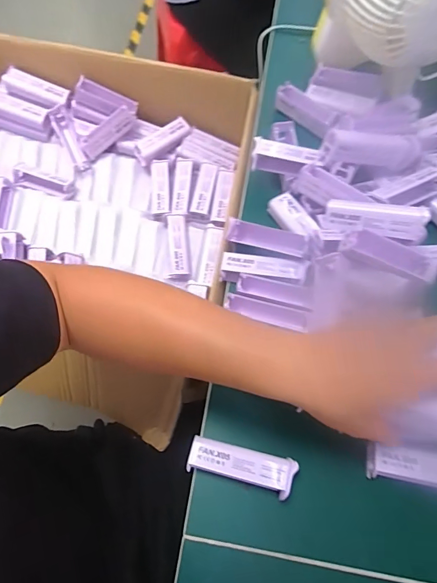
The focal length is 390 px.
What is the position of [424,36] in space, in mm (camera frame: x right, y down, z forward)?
(256, -313, 551)

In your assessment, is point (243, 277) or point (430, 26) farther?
point (430, 26)

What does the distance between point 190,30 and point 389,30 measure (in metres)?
0.80

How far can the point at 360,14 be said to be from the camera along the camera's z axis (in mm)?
565

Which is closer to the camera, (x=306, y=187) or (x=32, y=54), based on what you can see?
(x=306, y=187)

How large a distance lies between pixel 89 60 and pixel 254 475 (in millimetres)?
669

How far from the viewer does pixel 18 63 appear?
2.266 ft

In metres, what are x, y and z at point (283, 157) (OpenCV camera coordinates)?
(0.079, -0.162, 0.516)

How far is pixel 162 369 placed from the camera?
1.073 feet

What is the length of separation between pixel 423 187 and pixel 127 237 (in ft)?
1.39

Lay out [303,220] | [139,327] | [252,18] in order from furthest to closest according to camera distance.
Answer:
[252,18], [303,220], [139,327]

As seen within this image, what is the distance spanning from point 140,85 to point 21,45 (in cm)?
19.4

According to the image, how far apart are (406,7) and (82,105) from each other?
483mm

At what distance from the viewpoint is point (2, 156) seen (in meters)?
0.72

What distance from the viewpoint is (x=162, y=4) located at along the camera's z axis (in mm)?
1189

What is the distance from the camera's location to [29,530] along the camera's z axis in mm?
454

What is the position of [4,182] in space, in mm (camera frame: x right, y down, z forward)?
(-348, -173, 644)

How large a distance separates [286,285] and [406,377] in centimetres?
18.5

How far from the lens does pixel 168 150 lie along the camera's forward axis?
2.273 ft

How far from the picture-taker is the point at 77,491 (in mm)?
498

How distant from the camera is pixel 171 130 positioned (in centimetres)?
69.1

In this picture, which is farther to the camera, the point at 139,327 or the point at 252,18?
the point at 252,18

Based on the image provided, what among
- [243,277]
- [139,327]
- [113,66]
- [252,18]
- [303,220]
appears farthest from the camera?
[252,18]
